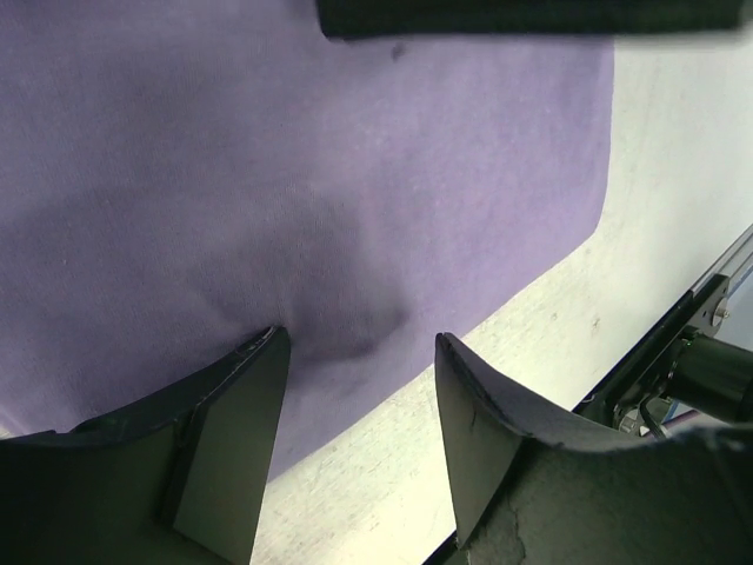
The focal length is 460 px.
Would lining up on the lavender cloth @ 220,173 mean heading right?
no

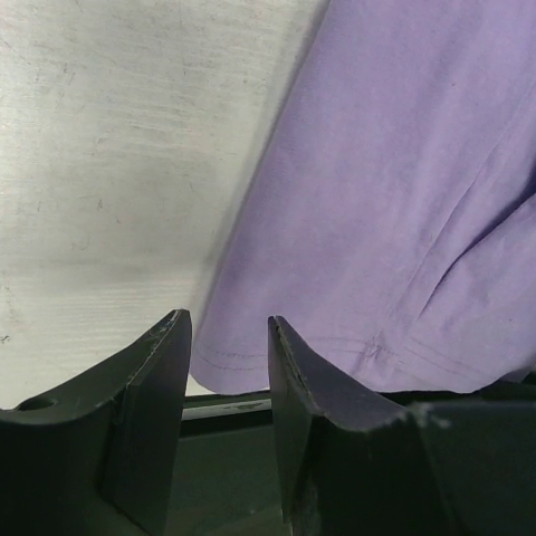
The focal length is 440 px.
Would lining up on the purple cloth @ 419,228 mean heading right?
yes

